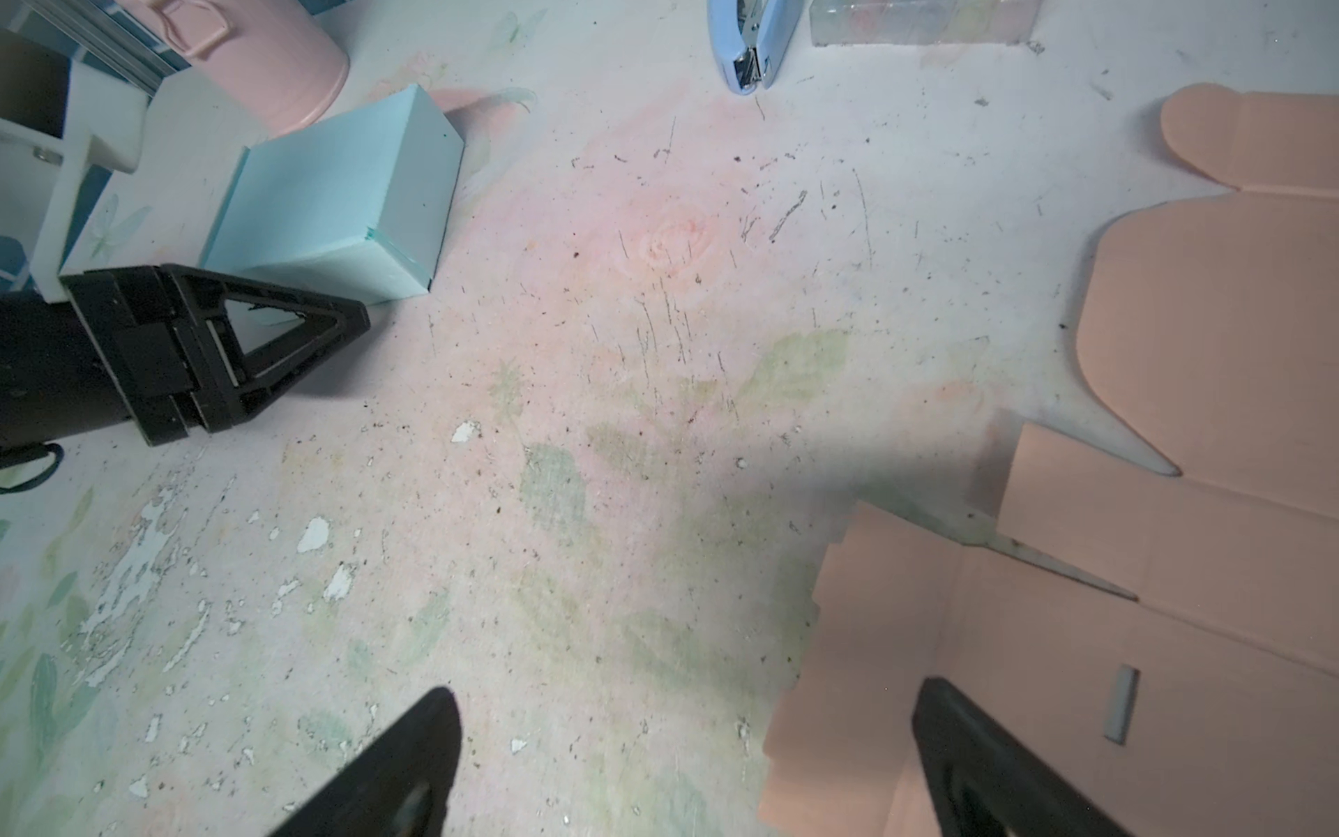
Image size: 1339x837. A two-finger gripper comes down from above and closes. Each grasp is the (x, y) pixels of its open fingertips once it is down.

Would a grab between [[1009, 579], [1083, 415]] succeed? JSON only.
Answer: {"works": true}

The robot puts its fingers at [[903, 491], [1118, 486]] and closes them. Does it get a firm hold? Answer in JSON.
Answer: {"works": false, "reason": "slips"}

